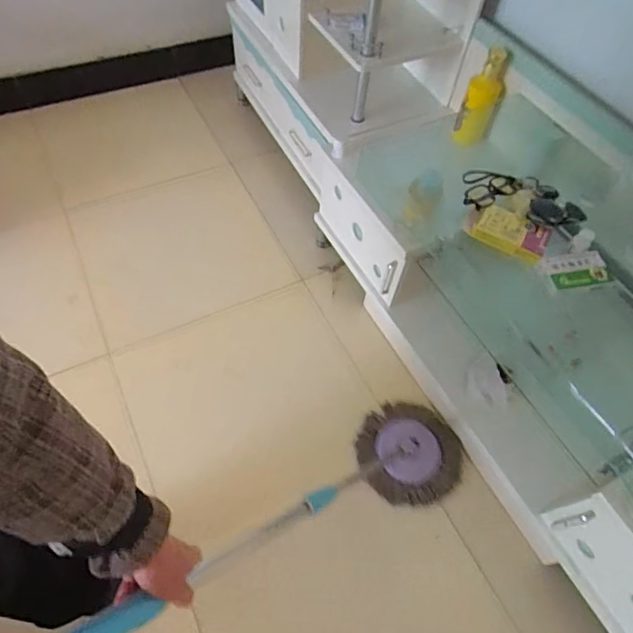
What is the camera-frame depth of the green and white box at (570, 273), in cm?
84.5
